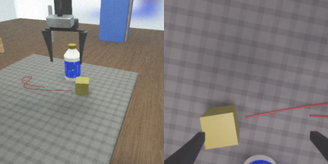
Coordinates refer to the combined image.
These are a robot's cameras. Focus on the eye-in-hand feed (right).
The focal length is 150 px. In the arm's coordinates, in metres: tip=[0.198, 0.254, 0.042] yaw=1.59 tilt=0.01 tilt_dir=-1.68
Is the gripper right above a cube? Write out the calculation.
Cube: at (220, 126)
Where the gripper would land: (252, 103)
Error right in the image ≈ -0.046 m
Error up in the image ≈ -0.022 m
Image right, in the arm's axes = (cos(yaw), sin(yaw)) = (cos(1.59), sin(1.59)) = (-0.019, 1.000)
Image up, in the arm's axes = (-sin(yaw), cos(yaw)) = (-1.000, -0.019)
Move = error right * image right + error up * image up = -0.046 * (-0.019, 1.000) + (-0.022) * (-1.000, -0.019) = (0.023, -0.046) m
Goal = tip + move = (0.198, 0.254) + (0.023, -0.046) = (0.221, 0.208) m
Length of the move = sqrt(0.023^2 + (-0.046)^2) = 0.051 m
Lined up (within 0.02 m)? 0.051 >= 0.02, so no
